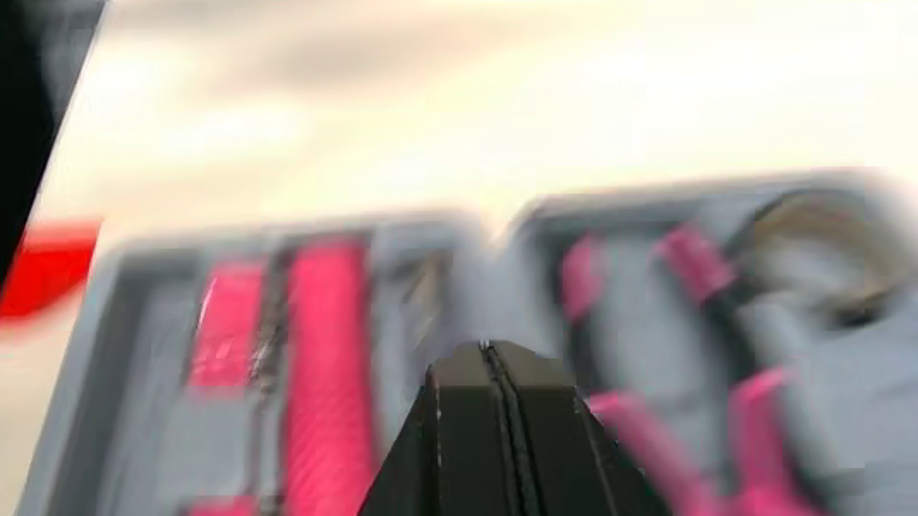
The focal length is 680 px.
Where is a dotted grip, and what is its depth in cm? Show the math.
Position in the image: (328, 414)
Edge pixels: (285, 418), (371, 418)
Size in pixels = 371 - 285 = 86 px
True size ~ 2.2 cm
Distance from the camera = focal length * true size / size in pixels = 680 * 2.2 / 86 = 17.4 cm
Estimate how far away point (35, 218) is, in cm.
27.3
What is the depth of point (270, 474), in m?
0.16
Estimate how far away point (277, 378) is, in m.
0.18
